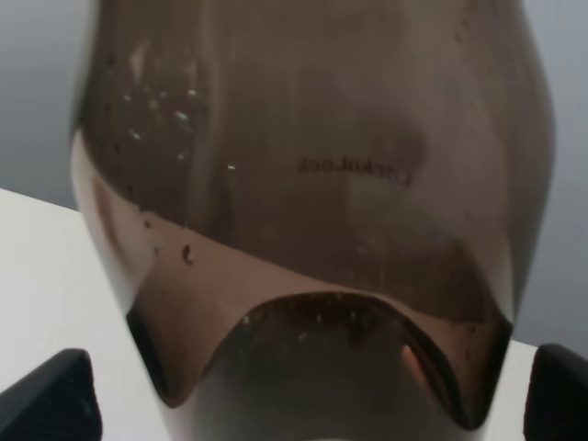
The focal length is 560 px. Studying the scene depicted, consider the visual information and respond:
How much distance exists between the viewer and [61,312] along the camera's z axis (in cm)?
28.8

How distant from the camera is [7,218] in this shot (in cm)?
34.8

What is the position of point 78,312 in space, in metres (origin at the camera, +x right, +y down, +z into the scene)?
(-0.111, 0.047, 0.288)

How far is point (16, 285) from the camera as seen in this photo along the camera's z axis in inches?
11.99

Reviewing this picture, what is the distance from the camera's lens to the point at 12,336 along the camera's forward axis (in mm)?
279

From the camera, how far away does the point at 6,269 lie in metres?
0.31

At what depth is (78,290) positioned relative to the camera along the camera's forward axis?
0.984 feet

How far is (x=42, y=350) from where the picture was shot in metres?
0.27

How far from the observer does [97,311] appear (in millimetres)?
289

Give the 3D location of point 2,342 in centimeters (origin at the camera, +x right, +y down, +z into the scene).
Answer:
(-14.4, 5.9, 27.7)
